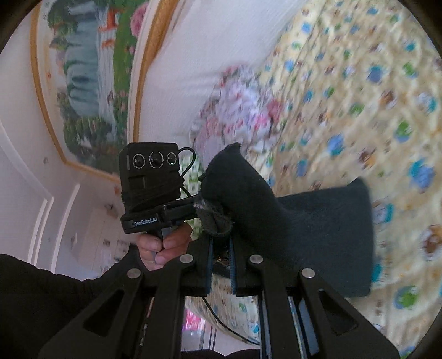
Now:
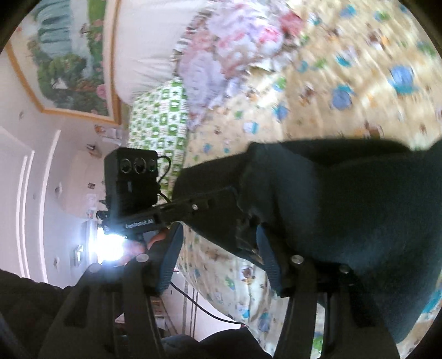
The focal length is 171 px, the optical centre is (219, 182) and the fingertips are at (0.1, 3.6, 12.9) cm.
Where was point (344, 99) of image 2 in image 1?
[302, 169]
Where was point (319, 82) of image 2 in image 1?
[290, 159]
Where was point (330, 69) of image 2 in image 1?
[296, 148]
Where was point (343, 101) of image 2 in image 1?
[302, 171]
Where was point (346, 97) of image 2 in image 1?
[303, 168]
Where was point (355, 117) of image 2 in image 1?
[307, 180]
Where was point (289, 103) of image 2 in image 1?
[275, 175]
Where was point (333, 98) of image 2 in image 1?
[297, 170]
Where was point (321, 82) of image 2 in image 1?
[291, 159]
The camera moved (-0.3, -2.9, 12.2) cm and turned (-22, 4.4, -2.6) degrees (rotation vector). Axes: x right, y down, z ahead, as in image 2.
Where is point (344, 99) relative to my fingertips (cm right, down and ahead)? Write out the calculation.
Same point in image 1: (302, 169)
Lens distortion: too large to triangulate
Depth ≈ 12.1 cm
Right of the camera ≈ 12.5 cm
Down from the camera ≈ -8.3 cm
From the fingertips = (right, down, depth) - fingertips = (12.5, -8.3, 12.1) - (0.1, 3.6, 12.9) = (12.4, -11.9, -0.8) cm
Is that point where the fingertips would close? no
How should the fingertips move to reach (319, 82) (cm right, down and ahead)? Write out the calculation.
Same point in image 1: (290, 159)
Lens distortion: too large to triangulate
Depth ≈ 15.3 cm
Right of the camera ≈ 12.0 cm
Down from the camera ≈ -12.1 cm
From the fingertips = (right, down, depth) - fingertips = (12.0, -12.1, 15.3) - (0.1, 3.6, 12.9) = (11.9, -15.7, 2.4) cm
Is that point where the fingertips would close? no
